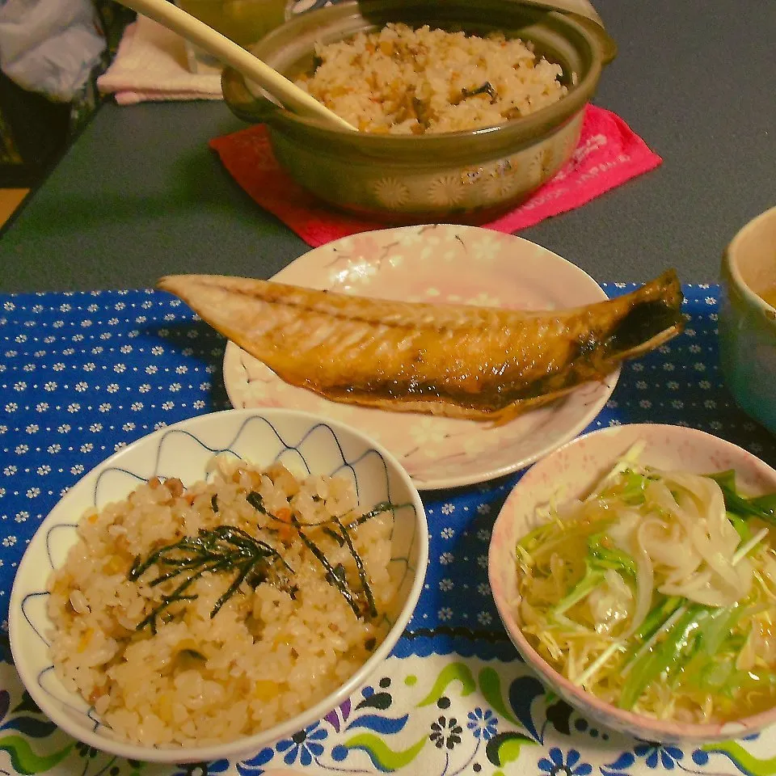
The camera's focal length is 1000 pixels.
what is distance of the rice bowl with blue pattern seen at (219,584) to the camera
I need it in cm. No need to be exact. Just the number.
36

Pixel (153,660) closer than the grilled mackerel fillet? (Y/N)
Y

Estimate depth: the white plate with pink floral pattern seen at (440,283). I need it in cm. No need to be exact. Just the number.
50

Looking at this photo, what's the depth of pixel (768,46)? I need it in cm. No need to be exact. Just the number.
74

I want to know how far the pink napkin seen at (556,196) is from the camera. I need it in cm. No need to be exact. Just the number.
57

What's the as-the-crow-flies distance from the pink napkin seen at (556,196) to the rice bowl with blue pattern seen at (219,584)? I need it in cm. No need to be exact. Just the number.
32

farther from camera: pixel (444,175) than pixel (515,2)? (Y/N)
N

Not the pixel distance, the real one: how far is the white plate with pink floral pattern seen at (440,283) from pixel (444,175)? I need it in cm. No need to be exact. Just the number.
5

